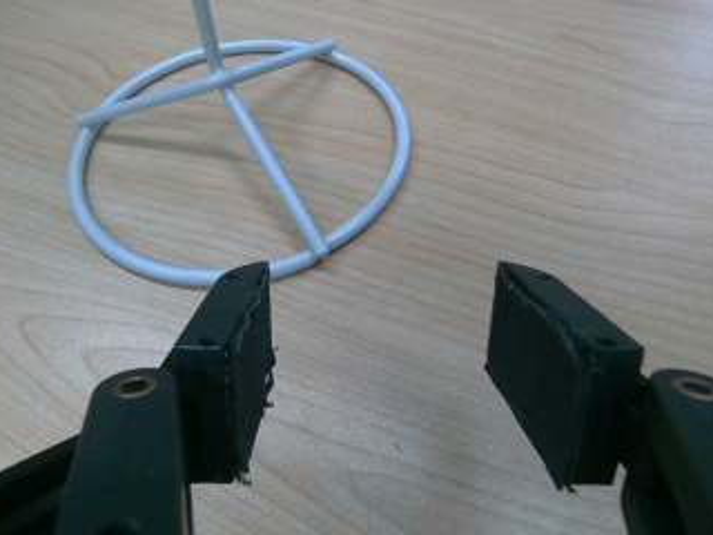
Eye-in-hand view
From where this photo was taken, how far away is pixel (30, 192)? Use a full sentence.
In this image, the depth of pixel (30, 192) is roughly 0.185 m.
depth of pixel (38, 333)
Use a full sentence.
Looking through the camera, pixel (38, 333) is about 0.152 m away.
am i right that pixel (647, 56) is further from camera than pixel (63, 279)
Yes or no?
yes
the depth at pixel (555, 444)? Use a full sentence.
Measured from the camera, pixel (555, 444) is 0.079 m away.
